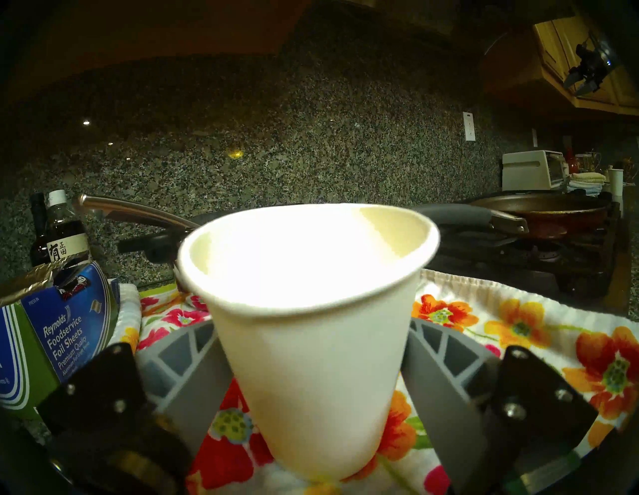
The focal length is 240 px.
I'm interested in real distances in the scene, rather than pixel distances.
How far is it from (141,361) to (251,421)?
0.095 meters

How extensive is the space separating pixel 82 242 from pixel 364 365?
465 millimetres

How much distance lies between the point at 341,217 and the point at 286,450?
9.8cm

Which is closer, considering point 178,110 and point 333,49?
point 178,110

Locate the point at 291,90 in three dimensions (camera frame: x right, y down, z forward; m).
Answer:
(-0.065, -0.370, 0.537)

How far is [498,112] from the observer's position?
967mm

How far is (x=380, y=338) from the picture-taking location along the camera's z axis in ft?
0.204

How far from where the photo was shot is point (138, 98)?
39.8 cm

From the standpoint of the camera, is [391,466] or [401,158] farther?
[401,158]

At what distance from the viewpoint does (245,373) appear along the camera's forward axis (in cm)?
6.6

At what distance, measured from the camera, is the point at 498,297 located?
190 millimetres

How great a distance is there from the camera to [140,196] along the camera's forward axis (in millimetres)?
429

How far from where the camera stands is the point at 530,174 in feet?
2.921

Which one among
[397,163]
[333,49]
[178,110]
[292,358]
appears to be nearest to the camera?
[292,358]

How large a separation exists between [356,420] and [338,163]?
615mm

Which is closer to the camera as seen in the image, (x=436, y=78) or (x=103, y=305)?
(x=103, y=305)

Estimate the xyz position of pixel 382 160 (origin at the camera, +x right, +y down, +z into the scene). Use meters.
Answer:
(0.185, -0.255, 0.687)

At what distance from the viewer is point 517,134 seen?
108.3 cm

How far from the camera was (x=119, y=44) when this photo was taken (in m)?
0.311

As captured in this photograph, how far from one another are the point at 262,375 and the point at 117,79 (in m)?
0.610

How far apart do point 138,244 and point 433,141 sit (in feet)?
2.853

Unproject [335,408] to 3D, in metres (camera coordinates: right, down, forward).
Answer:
(0.005, 0.047, 0.067)

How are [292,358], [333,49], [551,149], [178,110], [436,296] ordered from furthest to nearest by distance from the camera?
[551,149] > [333,49] > [178,110] > [436,296] > [292,358]
